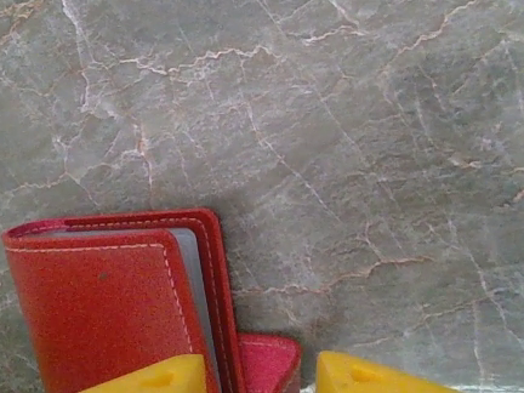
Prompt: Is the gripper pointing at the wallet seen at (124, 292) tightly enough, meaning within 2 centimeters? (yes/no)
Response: No

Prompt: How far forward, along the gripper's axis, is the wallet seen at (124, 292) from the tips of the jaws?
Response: In the pointing direction, the distance still to close between the jaws and the wallet seen at (124, 292) is 0.039 meters.

